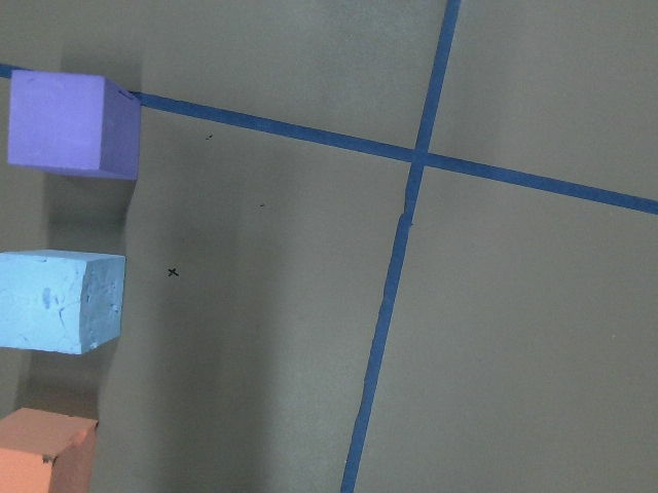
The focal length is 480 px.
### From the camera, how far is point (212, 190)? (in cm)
36.0

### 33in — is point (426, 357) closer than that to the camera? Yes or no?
Yes

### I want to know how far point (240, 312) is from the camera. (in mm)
363

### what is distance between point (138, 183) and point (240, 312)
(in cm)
12.4

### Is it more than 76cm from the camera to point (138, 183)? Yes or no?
No

